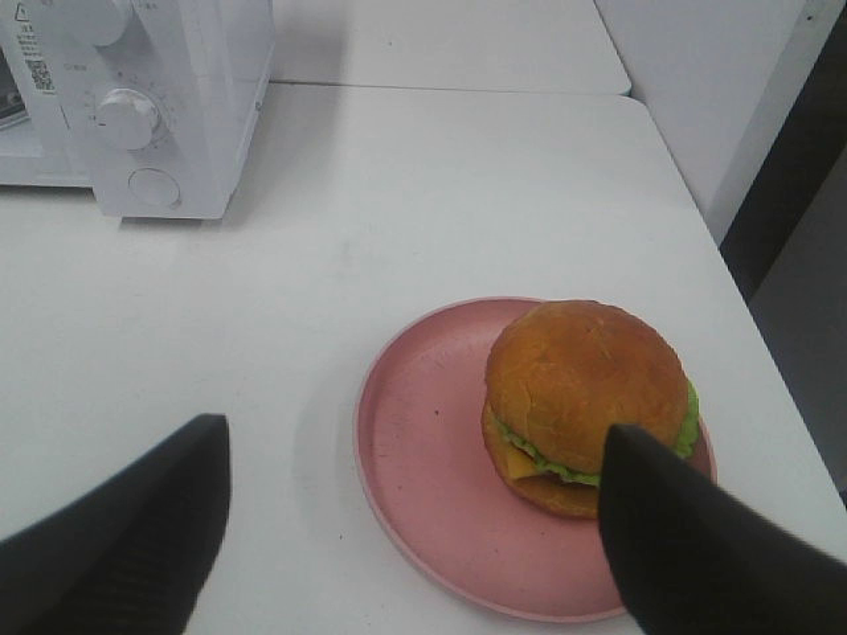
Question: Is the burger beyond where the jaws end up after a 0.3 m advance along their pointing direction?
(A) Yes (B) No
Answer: B

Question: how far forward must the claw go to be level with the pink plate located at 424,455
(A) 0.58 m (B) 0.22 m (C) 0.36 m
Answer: B

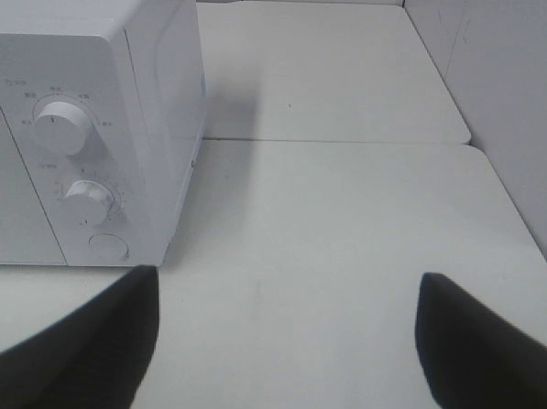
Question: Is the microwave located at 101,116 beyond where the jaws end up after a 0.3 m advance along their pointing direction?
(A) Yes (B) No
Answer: B

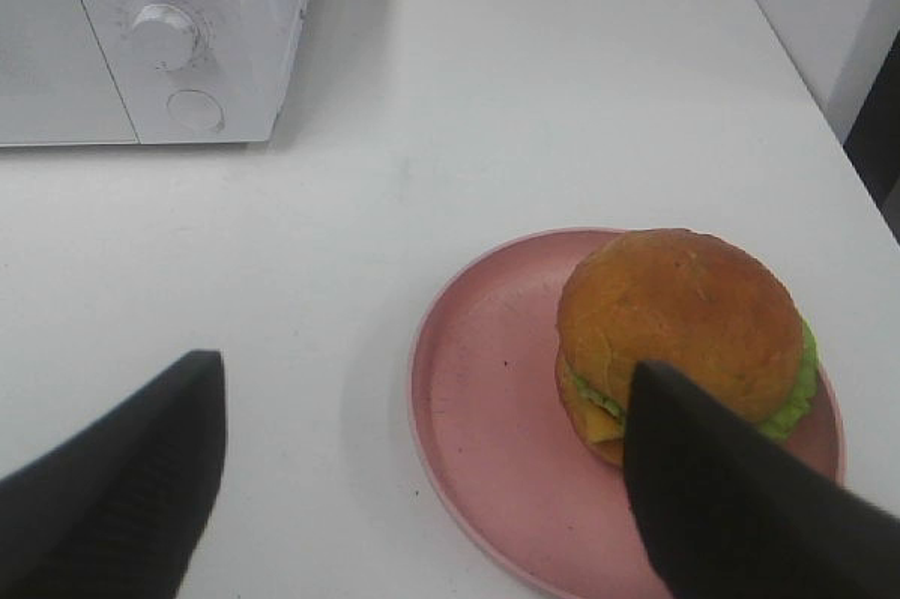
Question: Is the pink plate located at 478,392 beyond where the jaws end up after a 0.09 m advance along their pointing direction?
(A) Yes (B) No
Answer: A

